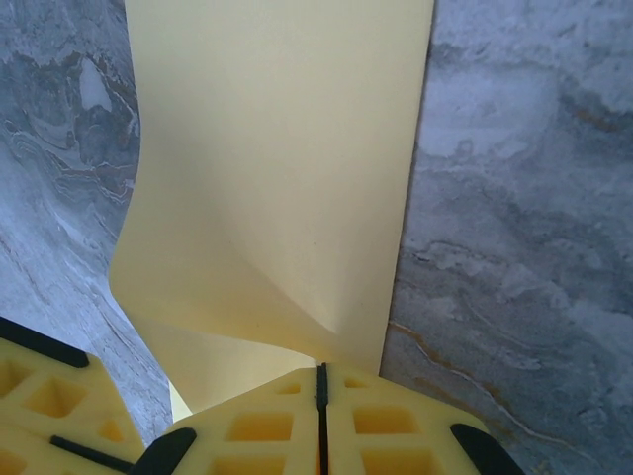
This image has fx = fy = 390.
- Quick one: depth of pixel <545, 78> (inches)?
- 2.3 in
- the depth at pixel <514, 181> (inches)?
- 2.6 in
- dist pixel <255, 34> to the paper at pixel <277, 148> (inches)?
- 1.0 in
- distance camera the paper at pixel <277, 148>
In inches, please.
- 3.7 in
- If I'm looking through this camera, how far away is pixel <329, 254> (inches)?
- 3.7 in
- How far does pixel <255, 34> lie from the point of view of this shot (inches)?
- 3.5 in
